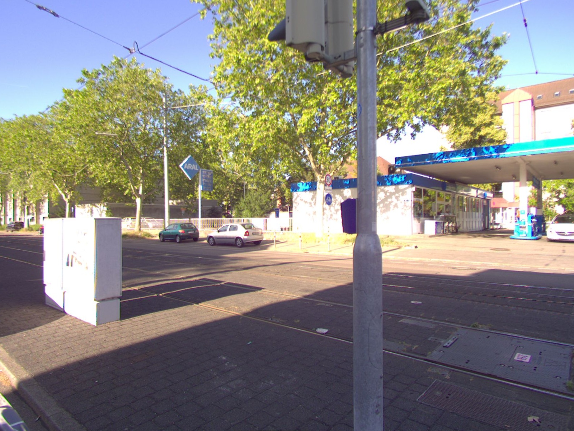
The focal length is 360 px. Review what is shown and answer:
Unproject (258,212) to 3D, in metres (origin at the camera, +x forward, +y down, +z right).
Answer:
(32.11, -0.31, -2.61)

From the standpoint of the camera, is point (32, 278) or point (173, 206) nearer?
point (32, 278)

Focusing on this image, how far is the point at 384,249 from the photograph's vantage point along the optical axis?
17.6 meters

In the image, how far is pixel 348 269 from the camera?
9.93m

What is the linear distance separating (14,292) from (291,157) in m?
21.2

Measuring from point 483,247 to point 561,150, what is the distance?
637 centimetres

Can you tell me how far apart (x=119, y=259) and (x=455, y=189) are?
30211mm

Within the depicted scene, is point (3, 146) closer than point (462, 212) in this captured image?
No

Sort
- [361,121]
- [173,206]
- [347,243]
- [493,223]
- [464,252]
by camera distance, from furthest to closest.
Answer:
[173,206], [493,223], [347,243], [464,252], [361,121]

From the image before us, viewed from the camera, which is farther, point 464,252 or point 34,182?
point 34,182

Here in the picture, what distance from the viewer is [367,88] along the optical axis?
73.2 inches

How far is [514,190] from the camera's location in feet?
167

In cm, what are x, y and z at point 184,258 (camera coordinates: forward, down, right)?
(1339, 156, -388)

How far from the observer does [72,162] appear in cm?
3393

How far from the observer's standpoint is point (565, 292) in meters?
6.79

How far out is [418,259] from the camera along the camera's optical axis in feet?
48.0

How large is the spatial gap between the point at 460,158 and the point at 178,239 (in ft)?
62.1

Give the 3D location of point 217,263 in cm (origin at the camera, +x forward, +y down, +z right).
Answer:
(1144, 150, -225)

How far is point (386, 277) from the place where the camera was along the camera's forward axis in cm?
857

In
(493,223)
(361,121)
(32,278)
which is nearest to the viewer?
(361,121)

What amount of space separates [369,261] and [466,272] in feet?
12.9

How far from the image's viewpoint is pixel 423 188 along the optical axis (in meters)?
24.9

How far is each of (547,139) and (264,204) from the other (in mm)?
21363
